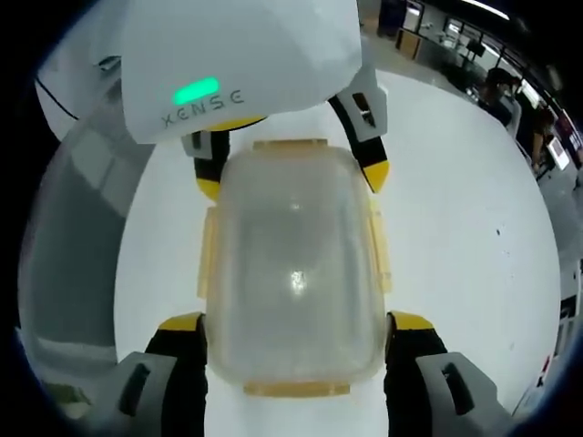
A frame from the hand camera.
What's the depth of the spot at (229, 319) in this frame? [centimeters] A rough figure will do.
10 centimeters
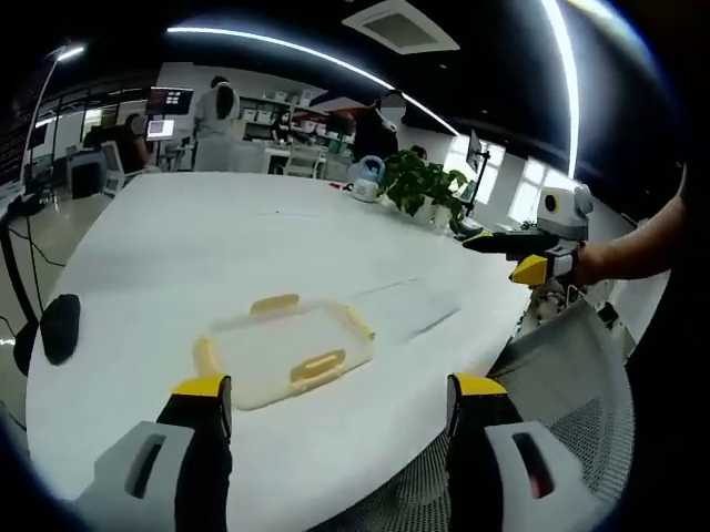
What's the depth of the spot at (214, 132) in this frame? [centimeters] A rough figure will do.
206 centimeters
